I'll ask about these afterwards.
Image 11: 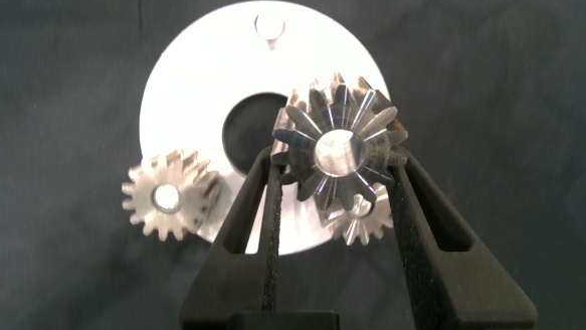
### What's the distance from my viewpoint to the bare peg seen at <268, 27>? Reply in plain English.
Around 164 millimetres.

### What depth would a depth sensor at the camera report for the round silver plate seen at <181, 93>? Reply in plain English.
173 millimetres or so.

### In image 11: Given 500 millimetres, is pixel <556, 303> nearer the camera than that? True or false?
true

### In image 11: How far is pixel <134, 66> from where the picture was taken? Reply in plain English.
The depth is 177 millimetres.

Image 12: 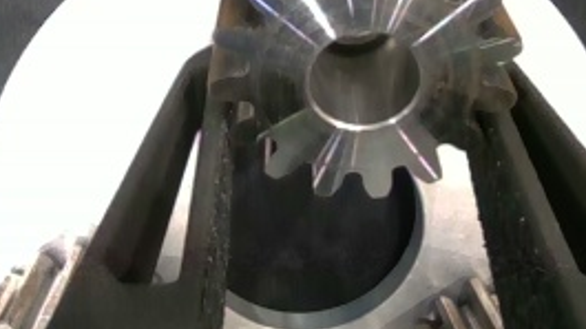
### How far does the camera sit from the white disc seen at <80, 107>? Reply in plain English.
I'd say 143 millimetres.

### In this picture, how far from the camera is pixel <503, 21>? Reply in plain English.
I'd estimate 99 millimetres.

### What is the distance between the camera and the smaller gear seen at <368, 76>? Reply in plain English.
It's 104 millimetres away.

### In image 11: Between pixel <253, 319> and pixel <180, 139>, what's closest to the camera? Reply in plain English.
Pixel <253, 319> is closest.

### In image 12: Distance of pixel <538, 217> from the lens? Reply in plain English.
The depth is 85 millimetres.

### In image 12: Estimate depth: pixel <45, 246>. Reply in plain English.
Maybe 154 millimetres.

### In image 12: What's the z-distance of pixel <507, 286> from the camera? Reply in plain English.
Estimated at 96 millimetres.

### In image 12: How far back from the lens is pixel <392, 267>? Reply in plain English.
Roughly 165 millimetres.

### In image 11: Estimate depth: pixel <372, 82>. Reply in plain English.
172 millimetres from the camera.

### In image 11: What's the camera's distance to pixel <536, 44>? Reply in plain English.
Roughly 177 millimetres from the viewpoint.

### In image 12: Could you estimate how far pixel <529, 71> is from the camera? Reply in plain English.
144 millimetres, roughly.

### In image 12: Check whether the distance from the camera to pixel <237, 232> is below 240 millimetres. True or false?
true

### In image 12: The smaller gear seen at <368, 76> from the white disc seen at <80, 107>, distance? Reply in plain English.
I get 66 millimetres.

